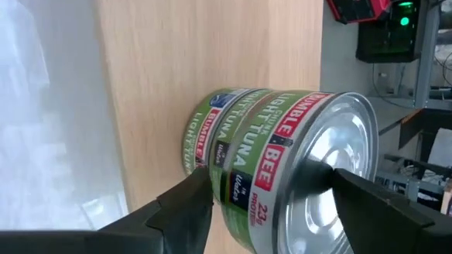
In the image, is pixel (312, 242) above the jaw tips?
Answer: No.
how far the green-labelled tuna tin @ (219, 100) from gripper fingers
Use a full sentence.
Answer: The separation between the fingertips and the green-labelled tuna tin @ (219, 100) measures 7cm.
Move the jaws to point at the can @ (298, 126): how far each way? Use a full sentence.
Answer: Aiming the tool tip at the can @ (298, 126) without moving forward requires 1cm to the right and 2cm up.
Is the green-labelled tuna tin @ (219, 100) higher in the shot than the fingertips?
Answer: Yes.
